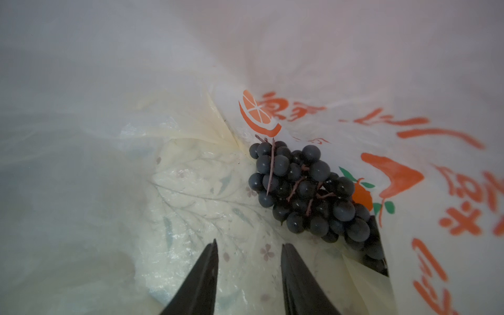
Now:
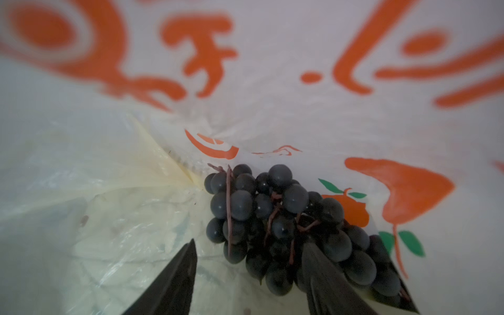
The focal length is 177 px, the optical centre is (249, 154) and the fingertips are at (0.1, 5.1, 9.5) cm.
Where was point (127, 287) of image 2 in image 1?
[186, 210]
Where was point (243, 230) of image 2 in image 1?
[277, 184]
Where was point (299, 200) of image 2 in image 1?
[323, 171]
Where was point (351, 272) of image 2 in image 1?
[350, 231]
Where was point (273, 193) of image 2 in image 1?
[303, 165]
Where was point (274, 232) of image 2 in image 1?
[299, 191]
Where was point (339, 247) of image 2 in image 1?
[345, 211]
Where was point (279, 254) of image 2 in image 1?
[298, 208]
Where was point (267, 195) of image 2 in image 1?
[298, 165]
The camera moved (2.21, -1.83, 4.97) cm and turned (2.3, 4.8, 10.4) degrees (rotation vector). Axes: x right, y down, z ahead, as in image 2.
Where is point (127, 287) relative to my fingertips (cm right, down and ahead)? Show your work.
Same point in image 1: (186, 210)
Lens distortion: small
With the camera's turn undone = (186, 210) rotated by (-2.3, -4.8, -10.4) degrees = (180, 232)
Parallax in y = 232 − 287 = -55 px
Pixels from centre = 232 − 154 = 78 px
Depth = (focal length × move down − pixels from centre × move ahead) ÷ parallax = (177 × (-1.83) − 78 × 4.97) ÷ (-55) = (-323.91 − 387.66) ÷ (-55) = -711.57 ÷ (-55) = 12.9 cm
Right of the camera ≈ -9.0 cm
Down from the camera ≈ 9.1 cm
Offset = (right, down, depth) − fingertips = (-9.0, 9.1, 12.9) − (0.1, 5.1, 9.5) = (-9.1, 4.0, 3.4) cm
Is that point where the fingertips would close? no
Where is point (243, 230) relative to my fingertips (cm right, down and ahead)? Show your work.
Same point in image 1: (277, 184)
Lens distortion: small
With the camera's turn undone = (277, 184) rotated by (-2.3, -4.8, -10.4) degrees = (268, 187)
Parallax in y = 187 − 230 = -43 px
Pixels from centre = 187 − 154 = 33 px
Depth = (focal length × move down − pixels from centre × move ahead) ÷ parallax = (177 × (-1.83) − 33 × 4.97) ÷ (-43) = (-323.91 − 164.01) ÷ (-43) = -487.92 ÷ (-43) = 11.3 cm
Right of the camera ≈ -0.4 cm
Down from the camera ≈ 4.6 cm
Offset = (right, down, depth) − fingertips = (-0.4, 4.6, 11.3) − (0.1, 5.1, 9.5) = (-0.5, -0.5, 1.8) cm
Is that point where the fingertips would close? no
